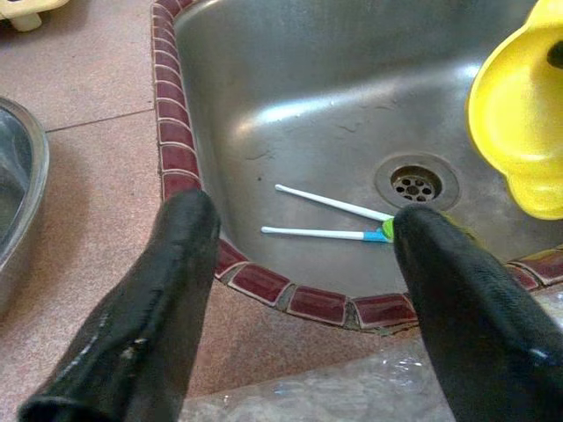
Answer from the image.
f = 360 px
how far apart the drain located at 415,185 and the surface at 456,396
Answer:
31.4 cm
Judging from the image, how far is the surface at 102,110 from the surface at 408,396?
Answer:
20.1 cm
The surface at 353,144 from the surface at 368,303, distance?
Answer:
30.2 cm
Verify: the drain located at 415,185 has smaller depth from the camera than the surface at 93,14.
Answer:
nope
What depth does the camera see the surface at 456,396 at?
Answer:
7.4 cm
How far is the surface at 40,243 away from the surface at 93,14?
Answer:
21.9 cm
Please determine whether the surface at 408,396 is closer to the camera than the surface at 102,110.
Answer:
yep
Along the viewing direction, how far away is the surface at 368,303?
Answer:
11.5 cm
